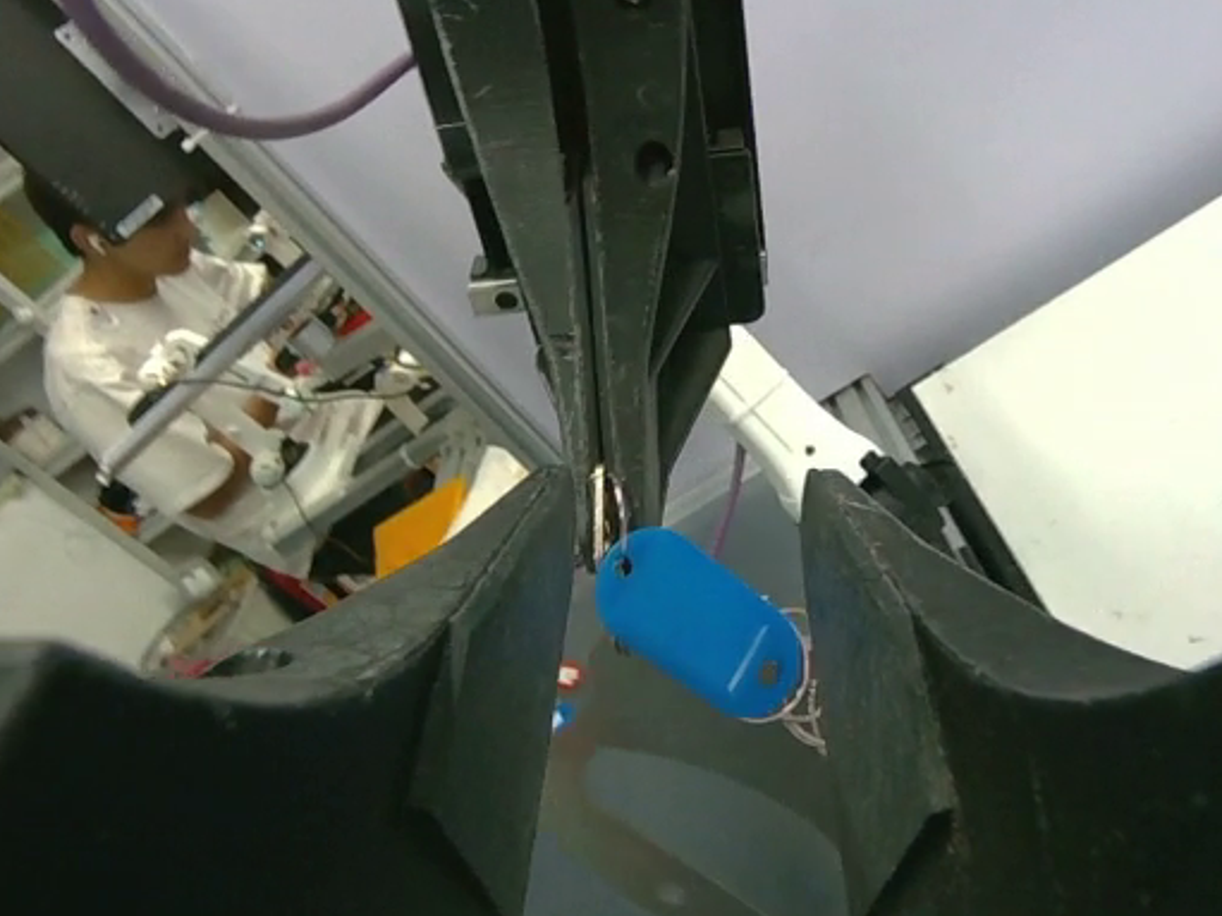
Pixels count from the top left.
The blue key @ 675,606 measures 2 cm across.
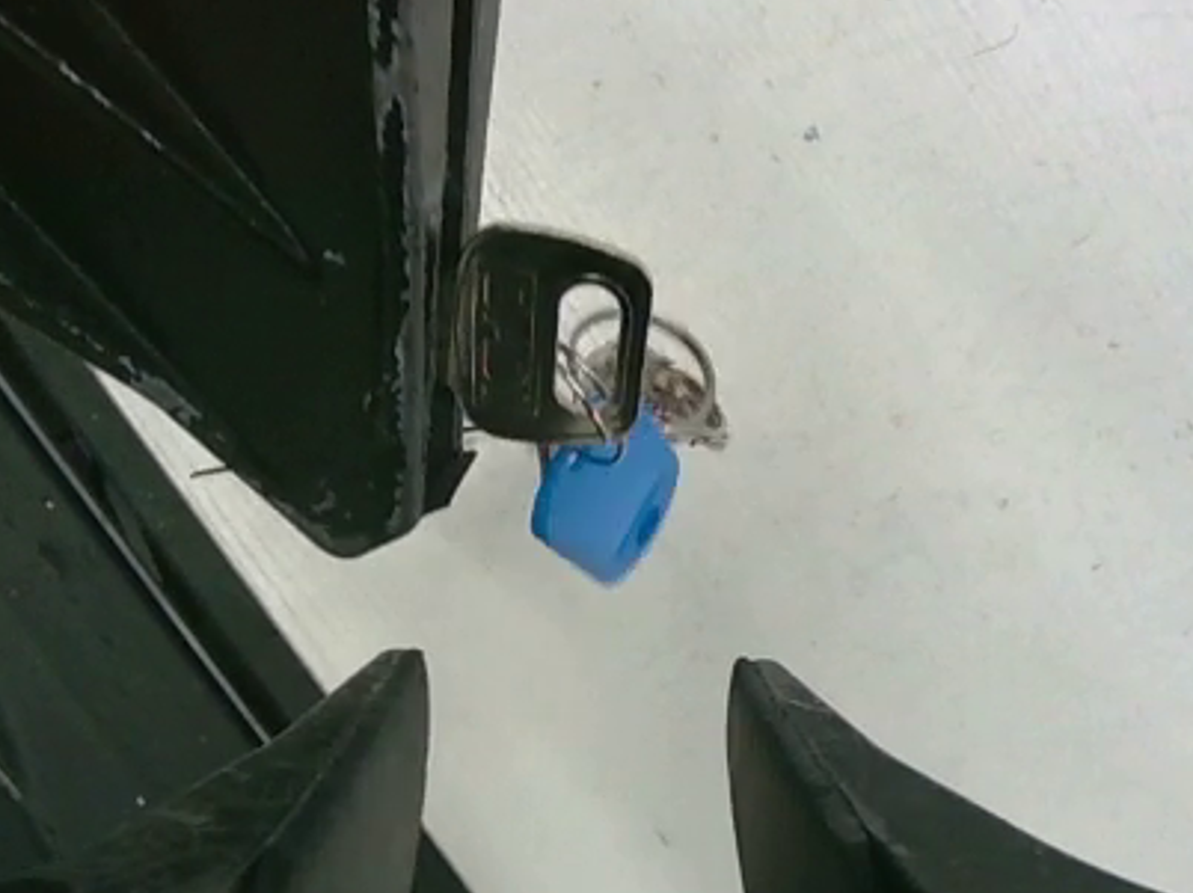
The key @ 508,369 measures 2 cm across.
